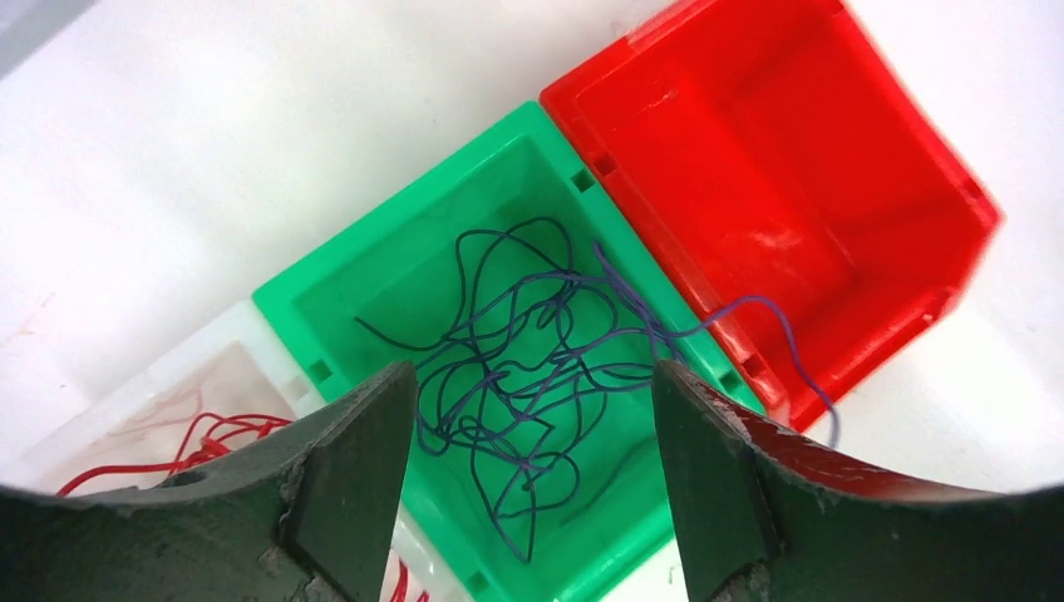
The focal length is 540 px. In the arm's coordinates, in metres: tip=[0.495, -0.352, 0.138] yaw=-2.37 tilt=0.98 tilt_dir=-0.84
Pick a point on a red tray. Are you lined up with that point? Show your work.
Red tray: pixel (799, 200)
Where the gripper would land if lowered straight down: (520, 363)
Gap right in the picture: about 0.141 m
Gap up in the picture: about 0.080 m
Picture right, in the arm's axes = (cos(yaw), sin(yaw)) = (cos(-2.37), sin(-2.37)) = (-0.717, -0.697)
Picture up, in the arm's axes = (-sin(yaw), cos(yaw)) = (0.697, -0.717)
Move = gap right * picture right + gap up * picture up = 0.141 * (-0.717, -0.697) + 0.080 * (0.697, -0.717) = (-0.045, -0.156) m
New position = tip + move = (0.495, -0.352) + (-0.045, -0.156) = (0.450, -0.508) m
Distance to move = sqrt((-0.045)^2 + (-0.156)^2) = 0.162 m
Lined up (within 0.02 m)? 0.162 >= 0.02, so no
